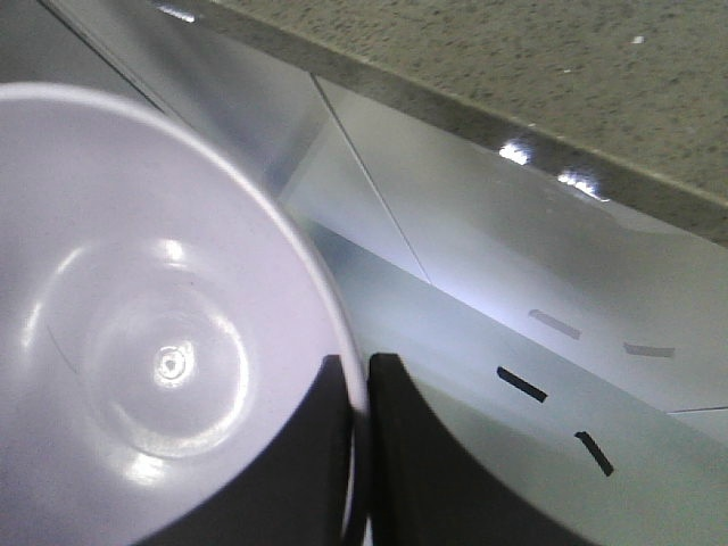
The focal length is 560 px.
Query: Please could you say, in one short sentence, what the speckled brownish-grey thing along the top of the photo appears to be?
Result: It appears to be a speckled, stone-like countertop.
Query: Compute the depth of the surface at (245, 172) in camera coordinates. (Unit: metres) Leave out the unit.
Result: 0.104
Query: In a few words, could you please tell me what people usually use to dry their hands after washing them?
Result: A towel
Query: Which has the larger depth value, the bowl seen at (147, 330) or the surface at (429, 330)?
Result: surface at (429, 330)
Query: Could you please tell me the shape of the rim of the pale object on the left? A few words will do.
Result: Round and curved
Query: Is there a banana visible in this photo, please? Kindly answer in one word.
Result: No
